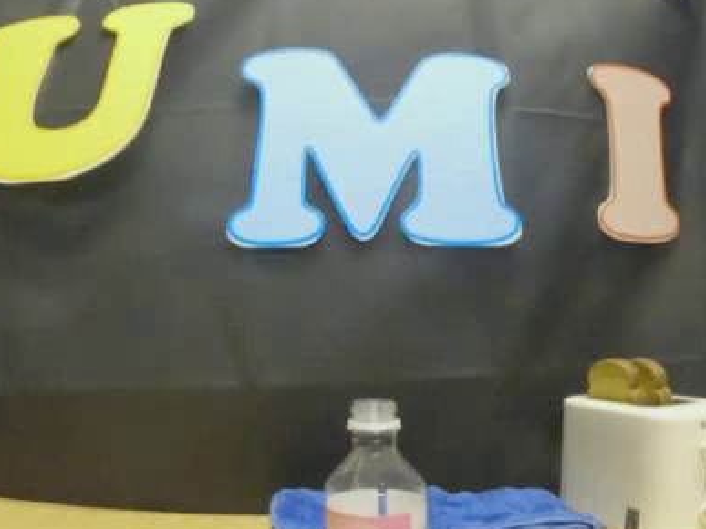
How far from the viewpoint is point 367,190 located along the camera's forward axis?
733 millimetres

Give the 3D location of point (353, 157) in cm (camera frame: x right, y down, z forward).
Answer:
(-0.2, -15.7, 74.3)

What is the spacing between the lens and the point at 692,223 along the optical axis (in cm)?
77.1

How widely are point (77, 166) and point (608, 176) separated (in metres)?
0.738

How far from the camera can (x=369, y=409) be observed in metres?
0.338

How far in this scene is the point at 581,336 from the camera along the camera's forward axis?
71.4 centimetres

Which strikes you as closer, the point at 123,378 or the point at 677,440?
the point at 677,440

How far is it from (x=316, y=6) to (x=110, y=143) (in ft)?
1.242

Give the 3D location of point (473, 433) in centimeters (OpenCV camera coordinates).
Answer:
(14.8, 23.7, 68.2)

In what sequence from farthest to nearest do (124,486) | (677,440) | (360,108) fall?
(360,108) → (124,486) → (677,440)

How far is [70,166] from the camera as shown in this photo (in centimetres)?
72.7

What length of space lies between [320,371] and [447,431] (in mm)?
179

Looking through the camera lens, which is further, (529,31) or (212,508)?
(529,31)

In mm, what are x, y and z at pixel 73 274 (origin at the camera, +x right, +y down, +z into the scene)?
(-364, 5, 698)

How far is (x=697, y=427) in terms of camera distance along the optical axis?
0.480 m

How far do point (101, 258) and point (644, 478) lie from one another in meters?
0.700

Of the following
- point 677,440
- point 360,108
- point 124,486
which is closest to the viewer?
point 677,440

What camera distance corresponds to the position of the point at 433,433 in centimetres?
67.9

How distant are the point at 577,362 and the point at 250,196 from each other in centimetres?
48.5

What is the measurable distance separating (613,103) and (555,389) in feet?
1.644

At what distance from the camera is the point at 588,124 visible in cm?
79.0

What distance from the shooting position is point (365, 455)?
324 mm

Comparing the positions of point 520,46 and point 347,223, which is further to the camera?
point 520,46
